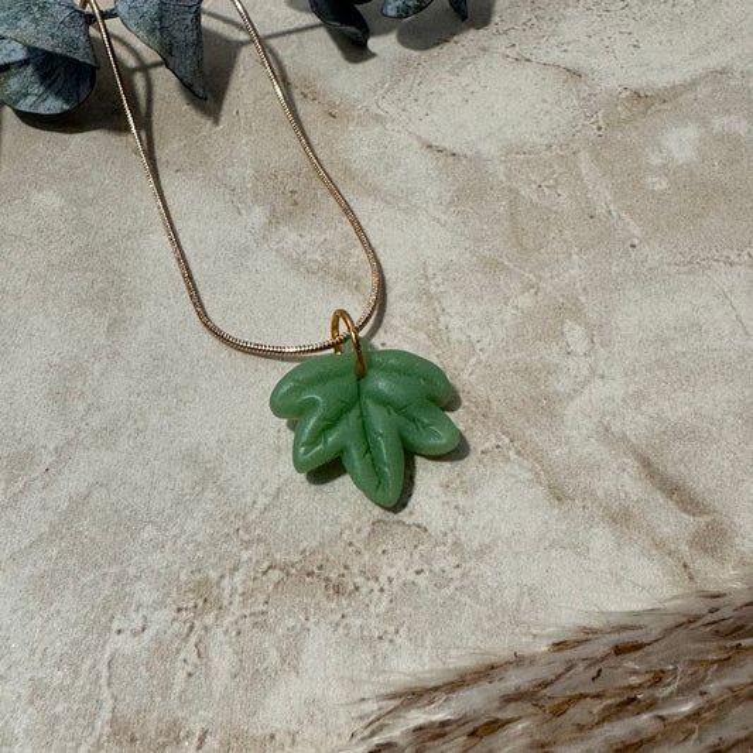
the jade green stone, width
In millimetres, please. Tell me briefly.
About 21 mm across.

How far away does the jade green stone sit from the point where this was shot (millimetres)? Tell me briefly.
Around 160 mm.

The gold jump ring — depth (millimetres)? Tell me briefly.
163 mm from the camera.

